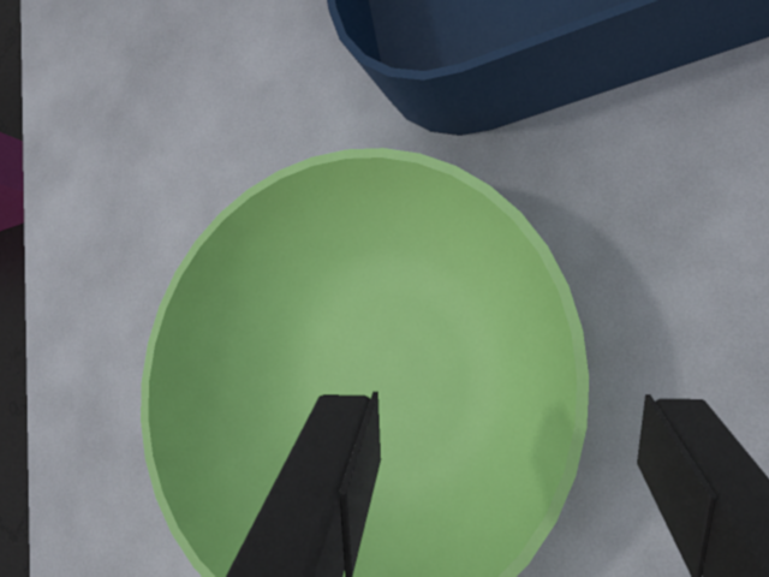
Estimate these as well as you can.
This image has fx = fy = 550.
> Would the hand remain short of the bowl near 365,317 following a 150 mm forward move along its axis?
No
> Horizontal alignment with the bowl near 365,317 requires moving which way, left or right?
Relative to the end effector, the bowl near 365,317 falls on the left.
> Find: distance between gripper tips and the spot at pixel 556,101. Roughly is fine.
The straight-line distance between the gripper tips and the spot at pixel 556,101 is 120 mm.
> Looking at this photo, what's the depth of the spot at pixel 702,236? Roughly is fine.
From the viewpoint of this photo, the spot at pixel 702,236 is 174 mm away.
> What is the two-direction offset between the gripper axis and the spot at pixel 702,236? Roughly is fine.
To aim the arm at the spot at pixel 702,236, jog it 65 mm to the right and 27 mm up.
